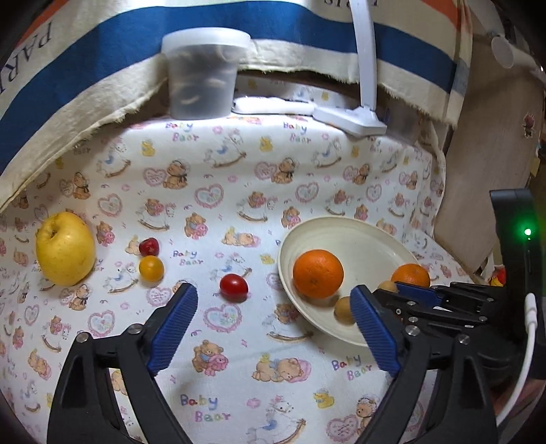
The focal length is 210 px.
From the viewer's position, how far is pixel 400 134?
306mm

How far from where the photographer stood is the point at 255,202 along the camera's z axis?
272 mm

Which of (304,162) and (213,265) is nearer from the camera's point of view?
(213,265)

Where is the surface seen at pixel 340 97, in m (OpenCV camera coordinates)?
(0.127, -0.242, 0.321)

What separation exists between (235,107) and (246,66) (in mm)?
64

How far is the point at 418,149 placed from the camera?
12.25 inches

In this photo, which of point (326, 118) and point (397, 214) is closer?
point (326, 118)

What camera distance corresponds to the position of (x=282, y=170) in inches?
10.09

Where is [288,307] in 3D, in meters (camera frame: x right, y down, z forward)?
(0.016, 0.079, 0.200)

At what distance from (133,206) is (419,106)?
426 millimetres

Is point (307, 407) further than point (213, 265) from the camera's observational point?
No

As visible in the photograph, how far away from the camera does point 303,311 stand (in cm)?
16.9

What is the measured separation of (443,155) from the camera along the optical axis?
308mm

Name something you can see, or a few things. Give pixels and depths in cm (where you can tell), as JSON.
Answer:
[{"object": "small dark-red fruit", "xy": [149, 247], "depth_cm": 21.2}, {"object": "yellow cherry tomato", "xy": [151, 268], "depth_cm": 18.7}, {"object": "yellow apple", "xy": [66, 253]}, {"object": "red cherry tomato", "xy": [234, 288], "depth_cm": 19.3}]

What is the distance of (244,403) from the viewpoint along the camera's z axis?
0.120m

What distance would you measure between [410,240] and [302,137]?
0.317 meters

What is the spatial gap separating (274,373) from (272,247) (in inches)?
6.19

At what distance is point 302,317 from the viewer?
0.192 meters
